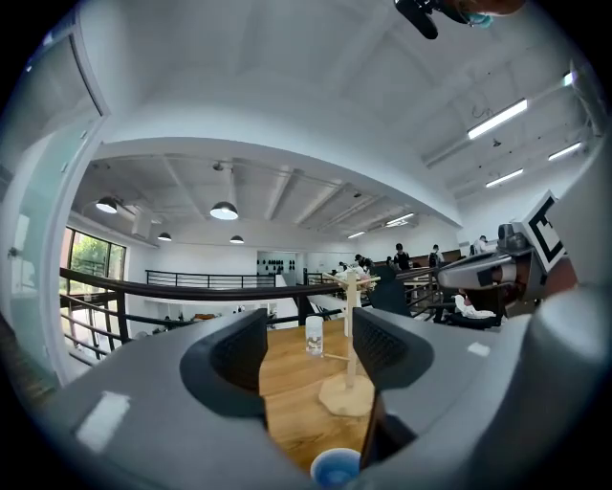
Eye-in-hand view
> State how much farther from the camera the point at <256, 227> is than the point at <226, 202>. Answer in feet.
roughly 11.9 ft
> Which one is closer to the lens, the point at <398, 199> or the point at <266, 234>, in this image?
the point at <398, 199>
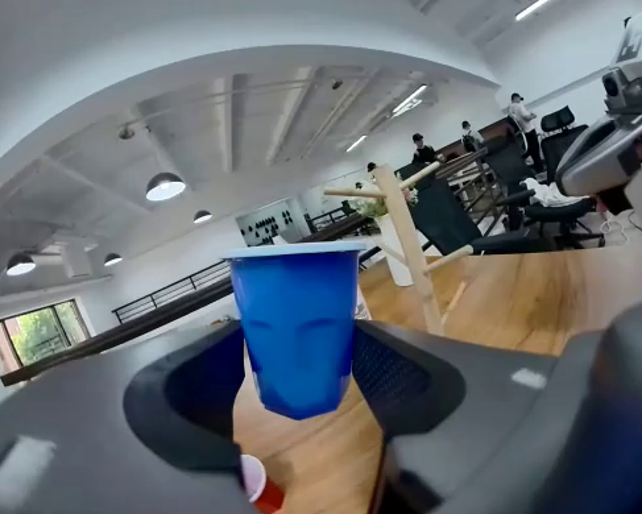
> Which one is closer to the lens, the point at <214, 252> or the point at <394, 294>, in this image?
the point at <394, 294>
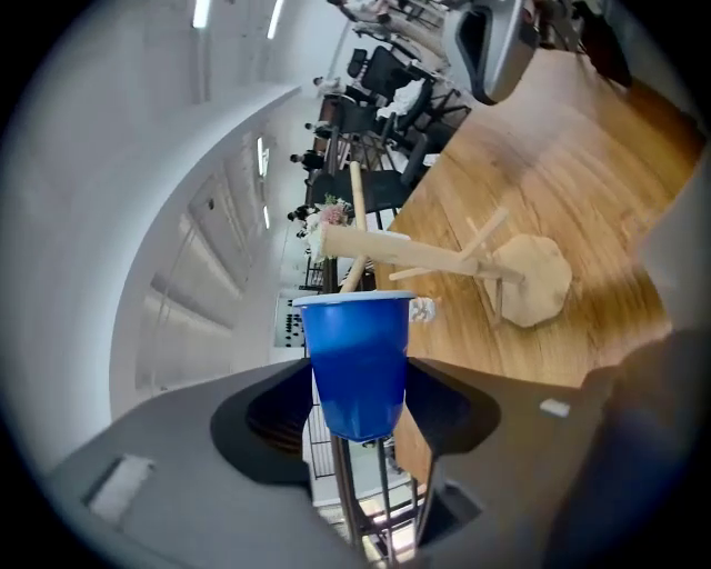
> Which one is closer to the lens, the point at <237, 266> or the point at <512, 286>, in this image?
the point at <512, 286>
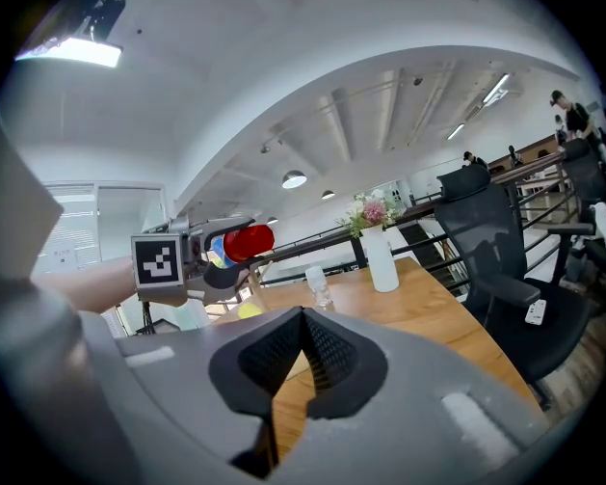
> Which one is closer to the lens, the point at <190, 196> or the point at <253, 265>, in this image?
the point at <253, 265>
